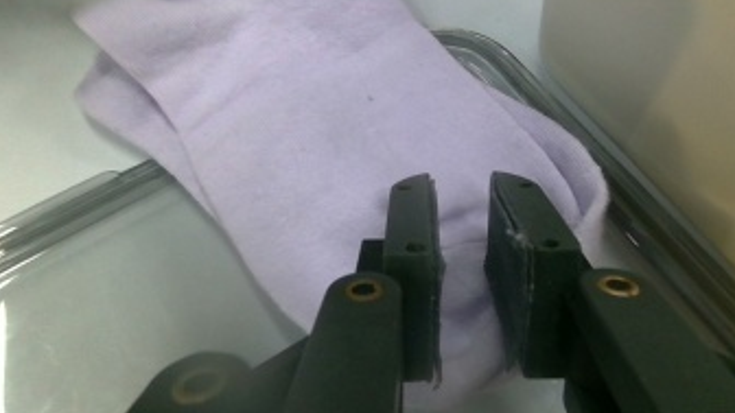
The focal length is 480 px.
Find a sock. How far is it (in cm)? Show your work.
Position in the image: (362, 130)
Opposite edges: (239, 250), (440, 43)
Size in the image = sqrt((440 - 239)^2 + (250 - 43)^2) = 289 px
Real size ≈ 7.7 cm
Depth = focal length * real size / size in the image = 480 * 7.7 / 289 = 12.8 cm
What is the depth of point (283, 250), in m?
0.103
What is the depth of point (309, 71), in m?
0.137
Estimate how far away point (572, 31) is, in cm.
13.2
